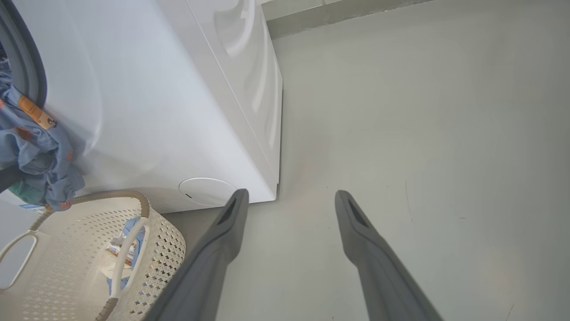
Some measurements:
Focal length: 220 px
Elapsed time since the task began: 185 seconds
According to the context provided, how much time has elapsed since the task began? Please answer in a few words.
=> 185 seconds
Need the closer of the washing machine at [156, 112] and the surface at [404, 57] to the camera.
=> The washing machine at [156, 112].
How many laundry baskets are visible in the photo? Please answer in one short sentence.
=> There is one laundry basket visible.
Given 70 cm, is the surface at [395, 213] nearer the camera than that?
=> Yep.
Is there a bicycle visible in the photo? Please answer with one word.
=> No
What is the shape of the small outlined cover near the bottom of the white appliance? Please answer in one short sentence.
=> The outlined cover is round.
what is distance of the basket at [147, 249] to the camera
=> About 30.5 cm.
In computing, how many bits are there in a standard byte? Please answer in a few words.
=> Eight bits
